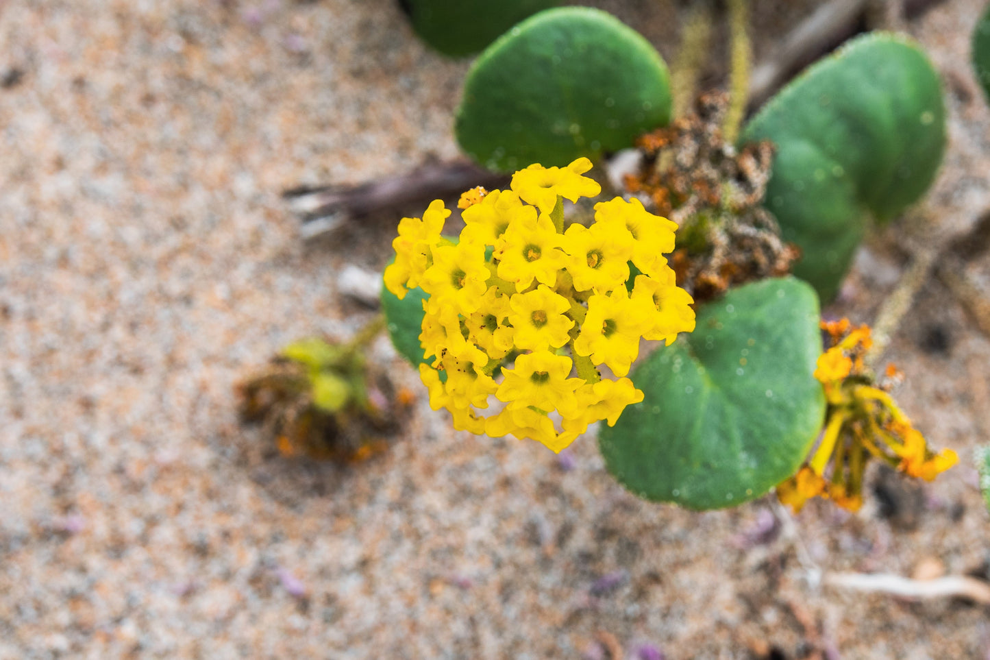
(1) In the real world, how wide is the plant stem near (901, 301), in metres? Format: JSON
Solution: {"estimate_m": 0.004}
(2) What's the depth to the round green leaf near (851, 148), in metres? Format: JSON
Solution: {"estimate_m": 0.199}
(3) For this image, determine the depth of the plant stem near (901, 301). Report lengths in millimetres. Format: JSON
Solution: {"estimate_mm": 223}
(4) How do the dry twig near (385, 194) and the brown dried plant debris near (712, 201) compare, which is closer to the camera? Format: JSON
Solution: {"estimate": "brown dried plant debris"}
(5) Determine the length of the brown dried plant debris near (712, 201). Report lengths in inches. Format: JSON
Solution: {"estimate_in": 1.1}
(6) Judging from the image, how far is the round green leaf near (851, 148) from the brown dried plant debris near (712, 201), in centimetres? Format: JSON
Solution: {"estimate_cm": 2.8}
